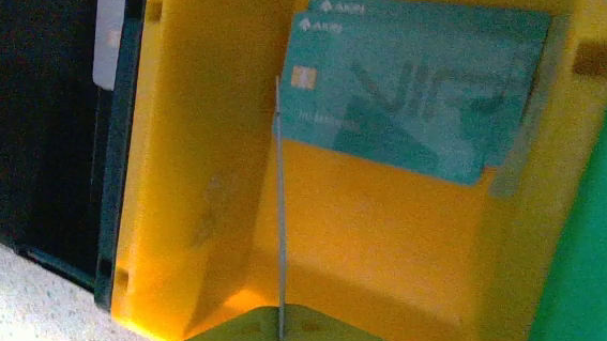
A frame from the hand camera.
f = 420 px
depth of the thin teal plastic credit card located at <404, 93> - 6 inches
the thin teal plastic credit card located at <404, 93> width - 2 inches
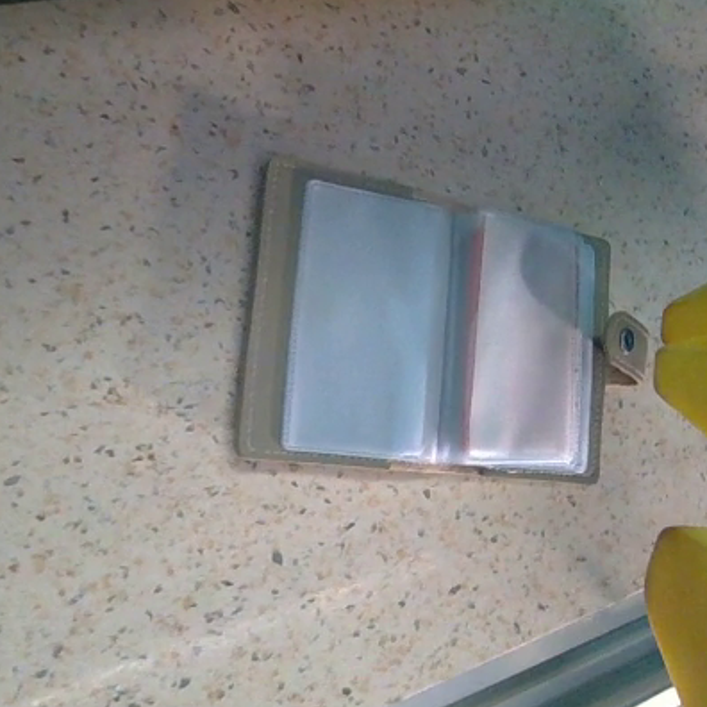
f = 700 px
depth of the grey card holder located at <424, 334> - 10 inches
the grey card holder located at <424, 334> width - 4 inches
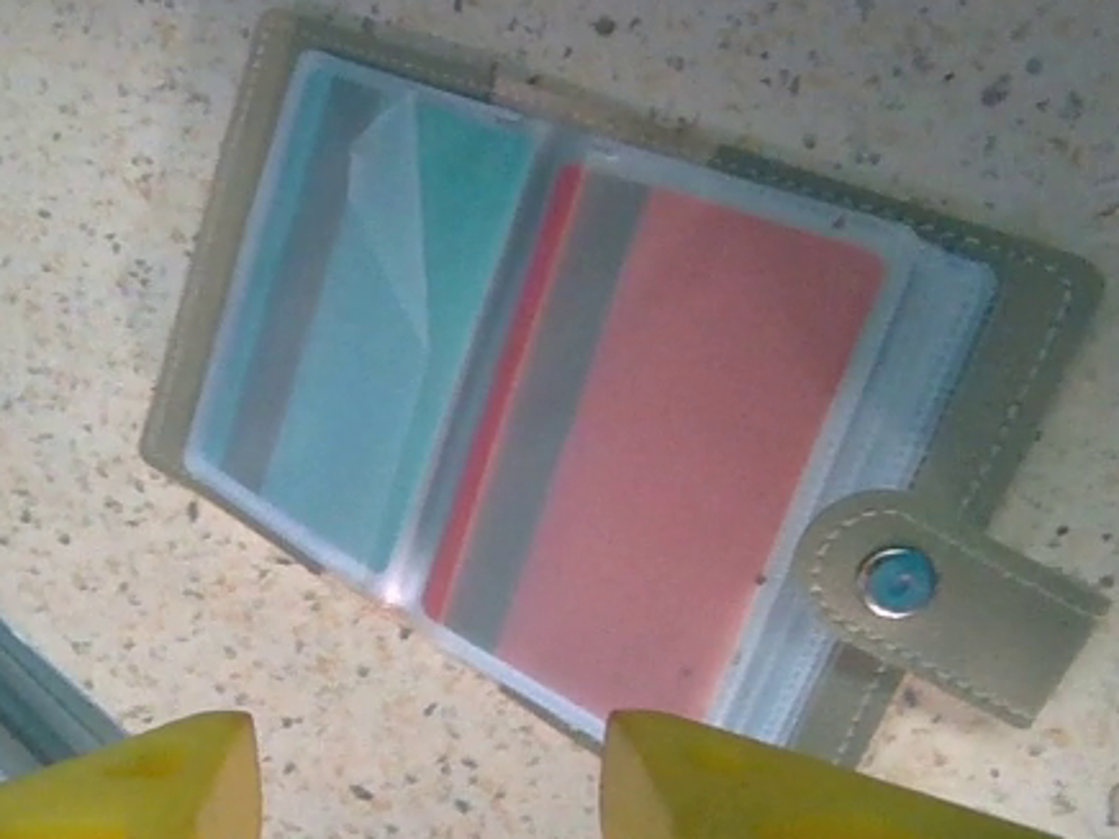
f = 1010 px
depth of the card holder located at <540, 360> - 7 inches
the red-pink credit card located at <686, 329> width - 2 inches
